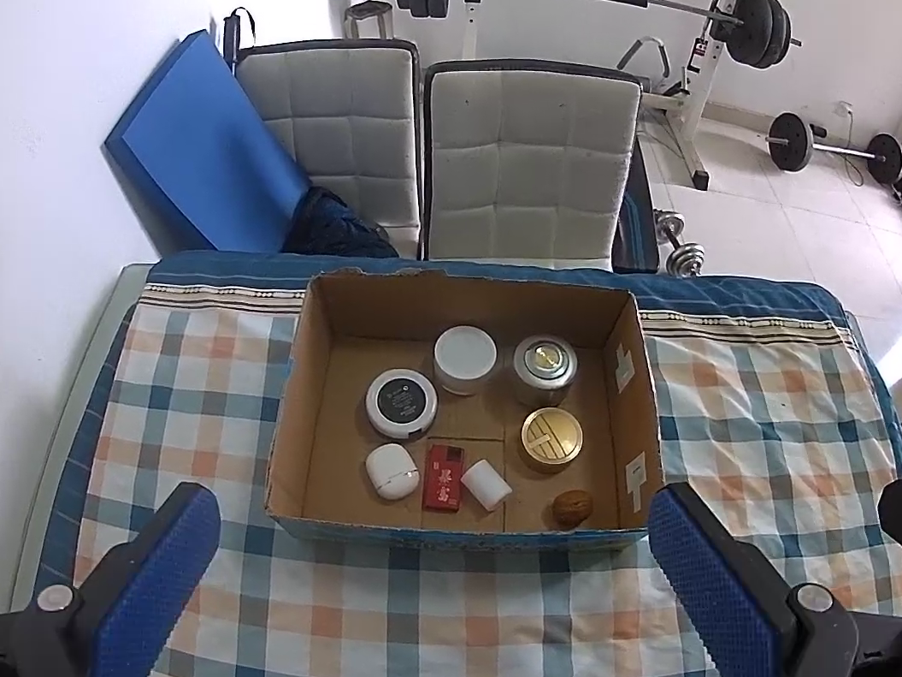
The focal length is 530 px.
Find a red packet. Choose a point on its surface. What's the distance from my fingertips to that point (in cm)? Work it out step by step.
Where the fingertips would meet: at (429, 469), depth: about 13.1 cm
Red packet: at (444, 460), depth: about 52.3 cm
Ahead = object depth - fingertip depth = 52.3 - 13.1 = 39.2 cm
Right of the fingertips: about 1.4 cm
Down from the fingertips: about 9.5 cm
Total distance = sqrt(ahead^2 + right^2 + down^2) = sqrt(39.2^2 + 1.4^2 + 9.5^2) = 40.4 cm
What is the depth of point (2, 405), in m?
0.467
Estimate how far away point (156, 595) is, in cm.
8.1
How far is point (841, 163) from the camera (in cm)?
214.2
